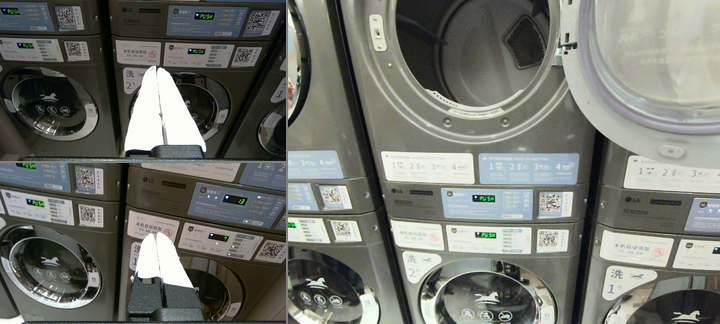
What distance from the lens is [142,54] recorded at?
24.42 inches

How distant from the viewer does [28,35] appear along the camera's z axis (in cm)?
59.6

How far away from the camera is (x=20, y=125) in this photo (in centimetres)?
93.5

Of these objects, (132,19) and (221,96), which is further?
(221,96)

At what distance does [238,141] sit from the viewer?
2.932 ft

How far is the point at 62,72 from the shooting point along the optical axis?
699 mm

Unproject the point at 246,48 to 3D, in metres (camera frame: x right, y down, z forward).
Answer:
(0.420, -0.134, 0.592)

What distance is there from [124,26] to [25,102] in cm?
73.3

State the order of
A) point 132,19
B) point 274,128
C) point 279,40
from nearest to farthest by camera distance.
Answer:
point 132,19 < point 279,40 < point 274,128

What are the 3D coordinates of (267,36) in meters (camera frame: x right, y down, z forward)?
(0.479, -0.175, 0.565)

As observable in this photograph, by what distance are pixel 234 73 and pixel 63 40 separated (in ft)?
2.473

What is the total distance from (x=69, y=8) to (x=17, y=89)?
0.561 m

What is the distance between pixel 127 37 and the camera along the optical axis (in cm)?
59.0

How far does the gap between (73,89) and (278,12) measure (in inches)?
36.24

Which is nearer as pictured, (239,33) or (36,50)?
(239,33)

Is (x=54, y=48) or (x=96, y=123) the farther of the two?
(x=96, y=123)

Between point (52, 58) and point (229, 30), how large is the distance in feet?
2.430

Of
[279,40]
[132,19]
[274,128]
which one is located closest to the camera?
[132,19]

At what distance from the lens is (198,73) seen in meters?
0.654

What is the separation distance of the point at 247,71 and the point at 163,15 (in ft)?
1.478

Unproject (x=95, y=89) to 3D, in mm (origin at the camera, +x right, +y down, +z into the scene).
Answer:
(-241, 37, 751)

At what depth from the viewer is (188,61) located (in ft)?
2.036

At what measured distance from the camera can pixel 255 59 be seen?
0.619 metres
